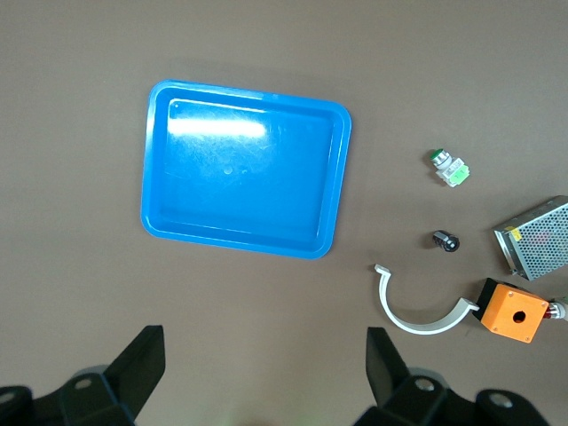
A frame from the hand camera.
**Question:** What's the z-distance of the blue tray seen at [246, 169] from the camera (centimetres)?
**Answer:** 59.8 cm

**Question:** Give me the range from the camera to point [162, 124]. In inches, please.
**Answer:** 22.8 in

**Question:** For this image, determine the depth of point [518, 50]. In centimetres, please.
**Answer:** 55.2 cm

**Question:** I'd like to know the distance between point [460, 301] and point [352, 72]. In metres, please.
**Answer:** 0.447 m

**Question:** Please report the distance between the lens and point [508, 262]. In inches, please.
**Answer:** 23.6 in

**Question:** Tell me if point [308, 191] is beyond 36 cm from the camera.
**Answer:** Yep

